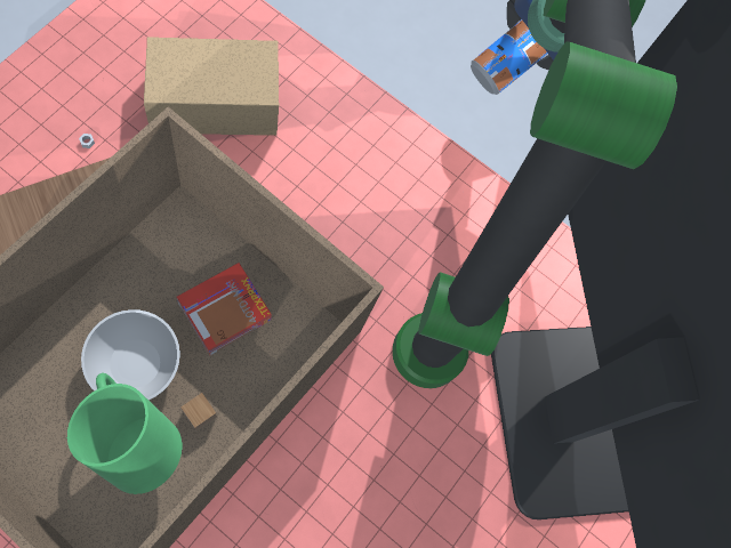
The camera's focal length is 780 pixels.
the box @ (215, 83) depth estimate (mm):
950
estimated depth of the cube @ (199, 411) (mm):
858
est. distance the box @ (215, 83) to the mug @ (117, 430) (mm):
428
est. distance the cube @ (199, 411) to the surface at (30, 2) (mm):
1703
